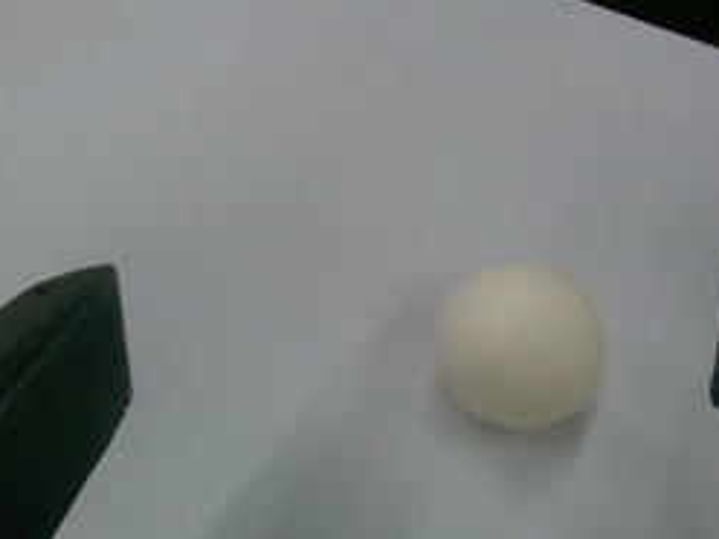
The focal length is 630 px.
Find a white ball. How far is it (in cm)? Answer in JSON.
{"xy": [523, 331], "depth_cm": 13.7}
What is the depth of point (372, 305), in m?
0.183
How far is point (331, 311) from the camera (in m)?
0.181
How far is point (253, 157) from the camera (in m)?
0.226
